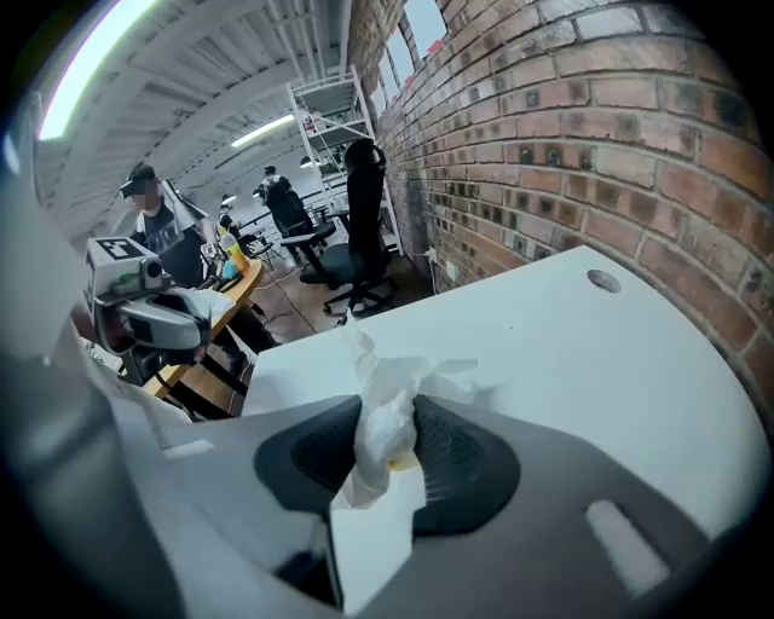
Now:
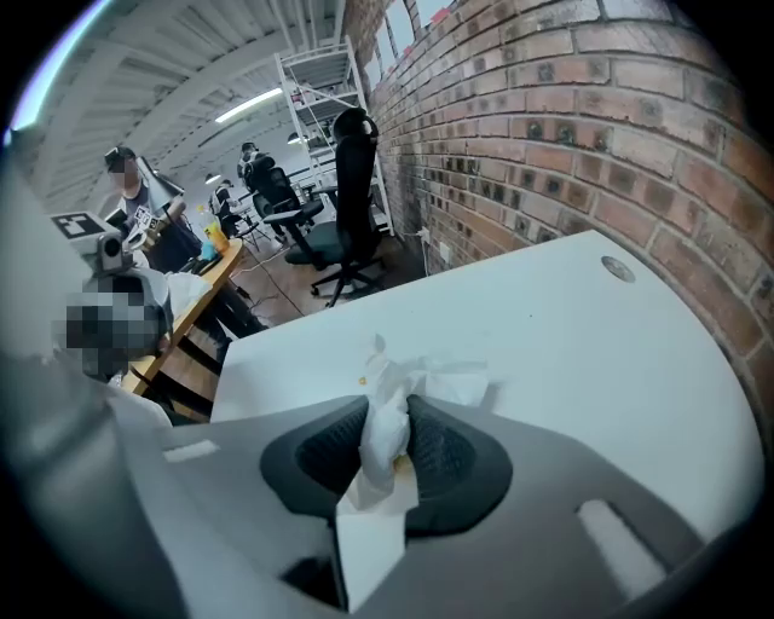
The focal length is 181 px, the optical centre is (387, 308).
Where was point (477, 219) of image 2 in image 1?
[479, 239]
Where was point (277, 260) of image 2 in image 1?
[291, 279]
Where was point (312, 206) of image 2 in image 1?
[325, 228]
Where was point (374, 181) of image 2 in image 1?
[383, 204]
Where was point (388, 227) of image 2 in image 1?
[398, 248]
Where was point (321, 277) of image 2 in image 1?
[333, 296]
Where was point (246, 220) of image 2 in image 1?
[261, 240]
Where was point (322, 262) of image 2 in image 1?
[335, 282]
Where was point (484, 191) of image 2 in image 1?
[484, 214]
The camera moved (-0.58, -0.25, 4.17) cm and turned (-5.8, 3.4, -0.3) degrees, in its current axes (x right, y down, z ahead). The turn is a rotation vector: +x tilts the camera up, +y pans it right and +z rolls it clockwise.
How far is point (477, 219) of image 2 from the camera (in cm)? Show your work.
Same point in image 1: (479, 239)
Lens distortion: too large to triangulate
Depth by eye ≈ 57.6 cm
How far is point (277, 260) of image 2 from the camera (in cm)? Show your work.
Same point in image 1: (291, 279)
Lens distortion: too large to triangulate
Depth by eye ≈ 224.0 cm
